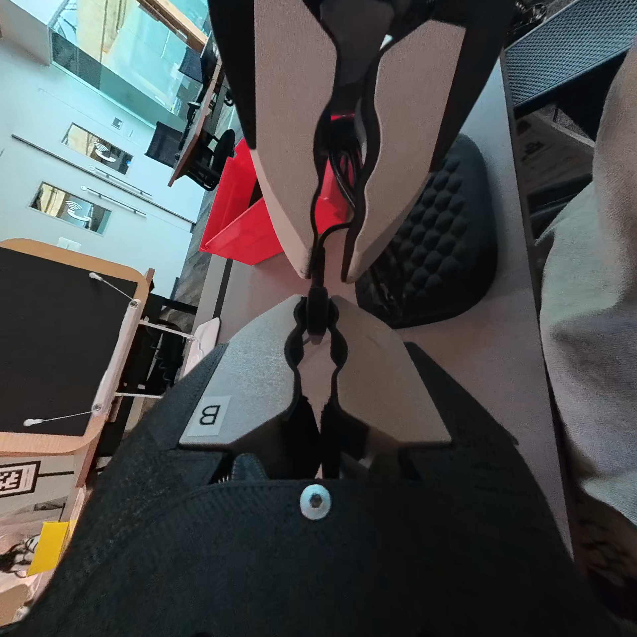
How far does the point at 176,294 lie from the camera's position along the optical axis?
4.497 meters

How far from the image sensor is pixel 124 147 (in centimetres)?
442.7

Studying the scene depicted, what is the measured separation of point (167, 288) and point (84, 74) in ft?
11.175

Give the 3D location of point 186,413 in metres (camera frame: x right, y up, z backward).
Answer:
(-0.035, -0.025, -0.070)

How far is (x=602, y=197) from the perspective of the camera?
0.424ft

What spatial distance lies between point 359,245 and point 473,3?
0.078m

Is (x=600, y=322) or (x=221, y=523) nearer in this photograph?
(x=221, y=523)

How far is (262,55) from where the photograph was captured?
0.084 meters

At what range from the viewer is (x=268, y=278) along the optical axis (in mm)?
475

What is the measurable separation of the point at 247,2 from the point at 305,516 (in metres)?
0.133

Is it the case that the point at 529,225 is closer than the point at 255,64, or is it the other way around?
the point at 255,64

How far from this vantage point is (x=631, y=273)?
0.390 ft

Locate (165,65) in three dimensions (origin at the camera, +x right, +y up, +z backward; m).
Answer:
(-2.568, 4.237, -4.482)

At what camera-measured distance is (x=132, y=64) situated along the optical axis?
419.4 cm

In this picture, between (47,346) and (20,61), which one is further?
(20,61)

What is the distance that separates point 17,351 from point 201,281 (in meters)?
3.403

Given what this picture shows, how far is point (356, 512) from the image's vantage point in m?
0.048
